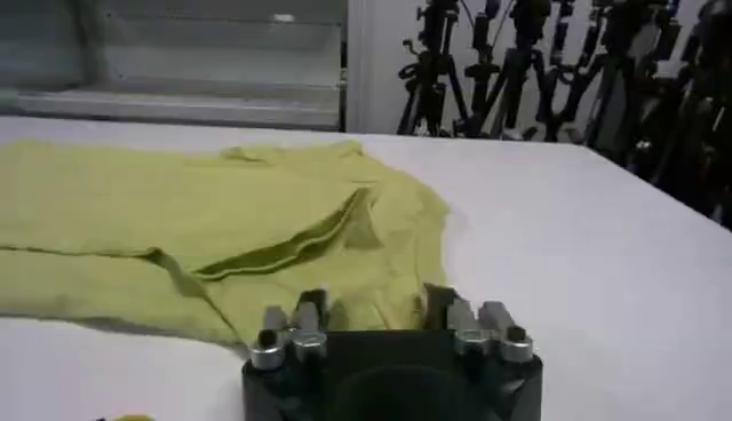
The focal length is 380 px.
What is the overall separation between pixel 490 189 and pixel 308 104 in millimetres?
817

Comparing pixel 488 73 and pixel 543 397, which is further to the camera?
pixel 488 73

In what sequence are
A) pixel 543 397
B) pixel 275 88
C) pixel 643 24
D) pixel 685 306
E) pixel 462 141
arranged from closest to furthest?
pixel 543 397
pixel 685 306
pixel 462 141
pixel 643 24
pixel 275 88

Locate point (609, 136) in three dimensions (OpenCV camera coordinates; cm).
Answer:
(71.5, -24.3, 112.6)

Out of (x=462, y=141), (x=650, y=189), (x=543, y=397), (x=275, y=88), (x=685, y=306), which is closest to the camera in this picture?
(x=543, y=397)

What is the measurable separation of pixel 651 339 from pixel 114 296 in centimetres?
31.4

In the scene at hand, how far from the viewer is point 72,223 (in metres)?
0.304

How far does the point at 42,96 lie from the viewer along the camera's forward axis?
1075 mm

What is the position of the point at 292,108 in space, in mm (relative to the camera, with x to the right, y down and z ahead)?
(-215, -301, 1040)

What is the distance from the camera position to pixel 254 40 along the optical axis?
1303mm

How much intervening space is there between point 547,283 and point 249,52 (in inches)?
53.01

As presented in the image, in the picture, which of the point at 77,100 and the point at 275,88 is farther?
the point at 275,88

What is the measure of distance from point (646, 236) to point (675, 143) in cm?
106.3

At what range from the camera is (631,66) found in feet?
3.554

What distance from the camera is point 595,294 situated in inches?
9.82

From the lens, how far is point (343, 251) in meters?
0.282

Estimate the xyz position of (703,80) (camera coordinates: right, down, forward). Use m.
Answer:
(0.965, -0.397, 1.086)

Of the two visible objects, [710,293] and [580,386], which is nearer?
[580,386]

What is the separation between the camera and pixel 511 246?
0.301 metres

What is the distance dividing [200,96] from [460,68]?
933 millimetres

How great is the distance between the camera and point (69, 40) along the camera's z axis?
1223mm

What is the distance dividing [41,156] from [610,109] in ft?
4.290

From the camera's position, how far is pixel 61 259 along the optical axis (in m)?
0.259
